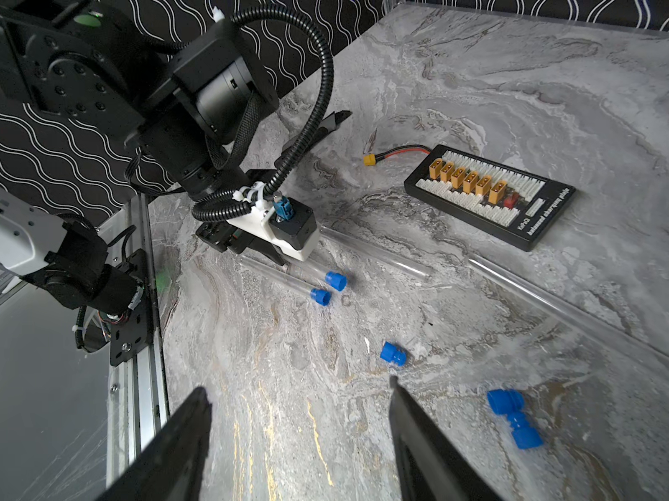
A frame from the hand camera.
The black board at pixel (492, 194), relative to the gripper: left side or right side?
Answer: Right
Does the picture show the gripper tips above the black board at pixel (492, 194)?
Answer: No
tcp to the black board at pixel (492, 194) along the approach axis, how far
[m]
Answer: Roughly 0.216 m
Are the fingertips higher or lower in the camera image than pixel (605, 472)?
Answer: Higher
